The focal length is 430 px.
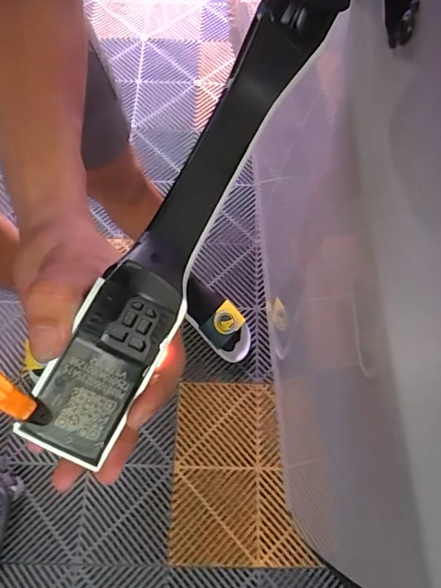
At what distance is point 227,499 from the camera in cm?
100.2

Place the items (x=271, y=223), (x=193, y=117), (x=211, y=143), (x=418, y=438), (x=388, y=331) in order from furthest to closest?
(x=193, y=117) → (x=271, y=223) → (x=211, y=143) → (x=388, y=331) → (x=418, y=438)

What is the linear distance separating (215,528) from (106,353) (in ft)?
3.010

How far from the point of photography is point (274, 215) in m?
0.682

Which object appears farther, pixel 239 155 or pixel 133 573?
pixel 133 573

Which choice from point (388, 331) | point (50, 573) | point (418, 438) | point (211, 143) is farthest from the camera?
point (50, 573)

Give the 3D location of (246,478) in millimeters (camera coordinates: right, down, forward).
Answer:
(62, 429, 1020)

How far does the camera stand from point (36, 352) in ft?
0.630

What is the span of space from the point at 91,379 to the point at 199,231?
98mm

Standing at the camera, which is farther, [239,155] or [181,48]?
[181,48]

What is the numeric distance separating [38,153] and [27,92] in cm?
4.9

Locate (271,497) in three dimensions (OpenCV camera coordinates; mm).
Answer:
(118, 466, 1002)

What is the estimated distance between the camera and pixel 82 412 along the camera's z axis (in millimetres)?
206

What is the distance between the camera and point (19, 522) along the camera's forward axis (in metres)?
0.981

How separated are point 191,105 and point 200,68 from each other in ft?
0.479

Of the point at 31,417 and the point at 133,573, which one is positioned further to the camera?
the point at 133,573

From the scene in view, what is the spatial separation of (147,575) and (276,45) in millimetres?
1050

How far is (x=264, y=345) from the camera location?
3.700ft

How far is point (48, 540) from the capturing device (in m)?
0.970

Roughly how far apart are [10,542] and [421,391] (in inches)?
41.89

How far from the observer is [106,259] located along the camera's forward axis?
0.807ft

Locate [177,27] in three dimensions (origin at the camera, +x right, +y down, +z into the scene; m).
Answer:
(-0.156, -0.971, 1.568)

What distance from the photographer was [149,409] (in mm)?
209
